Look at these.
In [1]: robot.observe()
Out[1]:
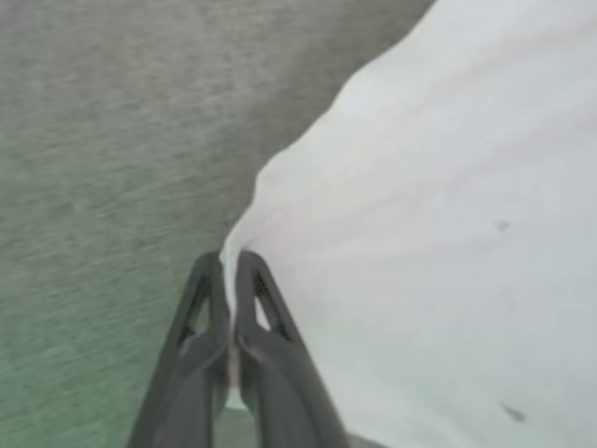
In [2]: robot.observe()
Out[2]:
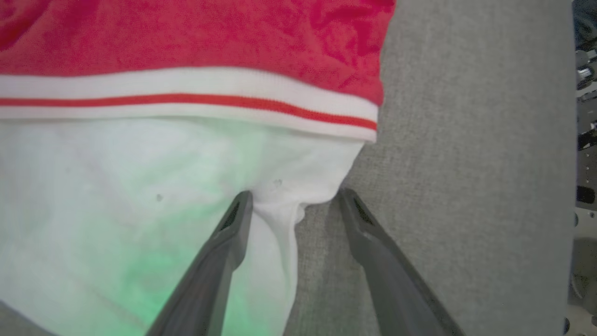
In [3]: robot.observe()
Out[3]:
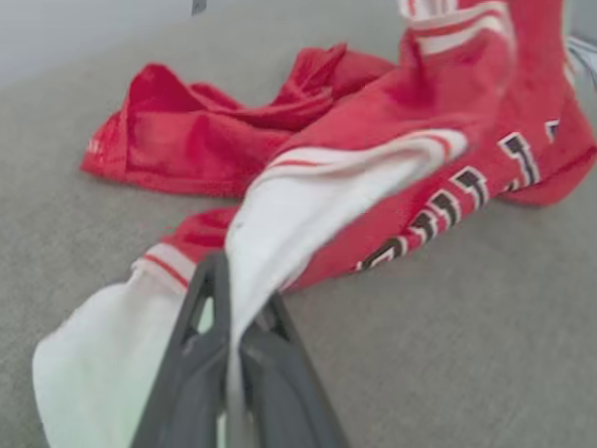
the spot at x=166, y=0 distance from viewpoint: 58.5 centimetres
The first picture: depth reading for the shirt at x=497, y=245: 12.3 centimetres
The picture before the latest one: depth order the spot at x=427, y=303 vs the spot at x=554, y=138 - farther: The spot at x=554, y=138
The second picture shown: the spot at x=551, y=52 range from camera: 10.0 centimetres
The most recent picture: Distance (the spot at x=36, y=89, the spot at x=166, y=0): 34.3 centimetres
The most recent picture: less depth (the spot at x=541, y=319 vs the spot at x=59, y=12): The spot at x=541, y=319
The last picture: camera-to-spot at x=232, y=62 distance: 36.7 centimetres
